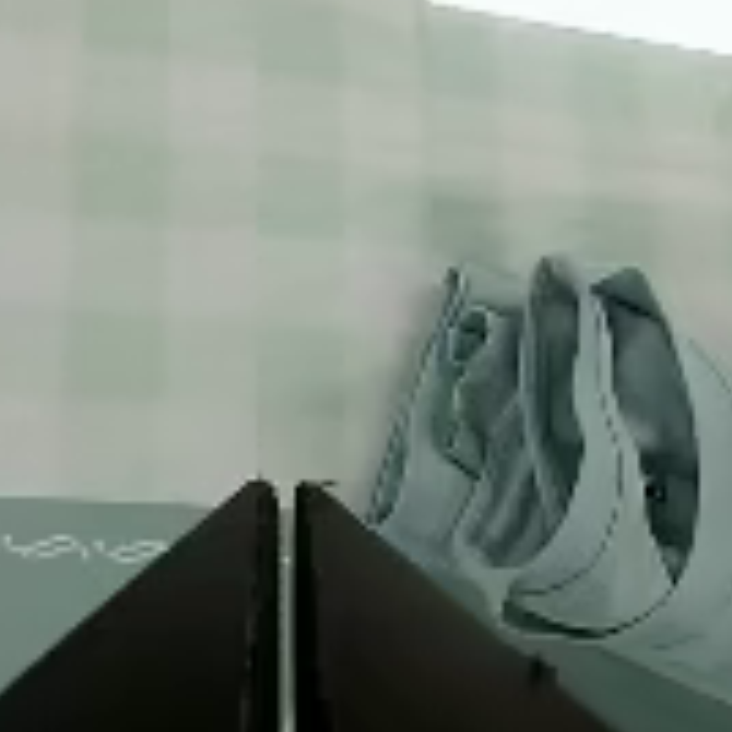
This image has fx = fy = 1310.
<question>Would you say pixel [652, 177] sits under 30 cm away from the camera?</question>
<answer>no</answer>
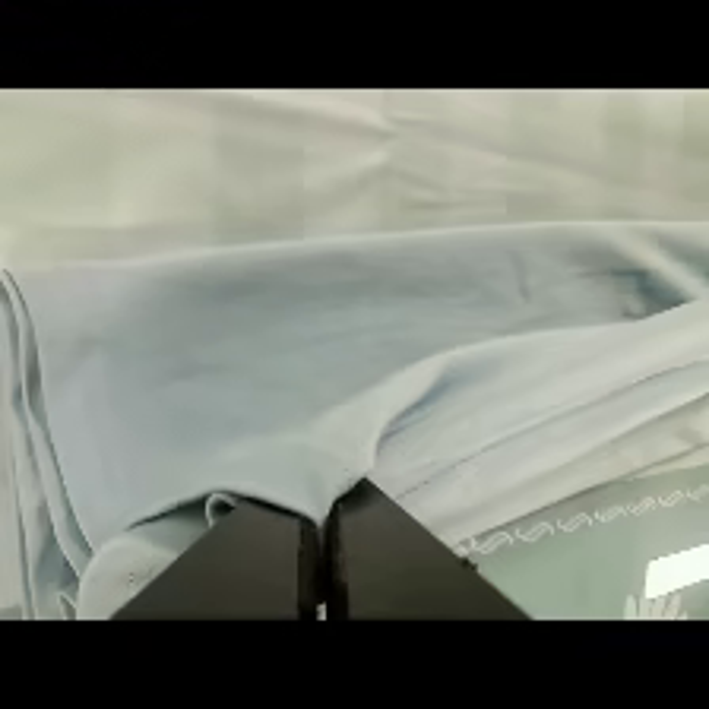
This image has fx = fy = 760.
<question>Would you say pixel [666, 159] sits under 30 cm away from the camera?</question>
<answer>no</answer>
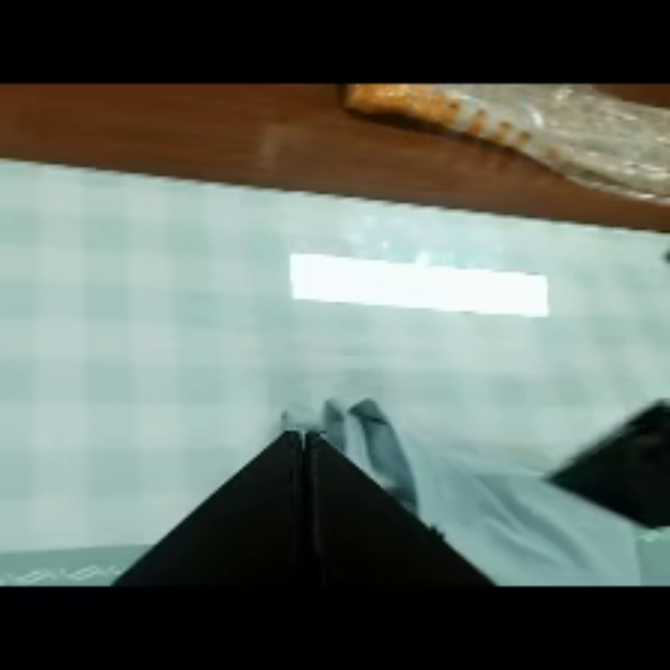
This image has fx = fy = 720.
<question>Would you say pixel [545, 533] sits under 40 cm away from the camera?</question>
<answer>no</answer>
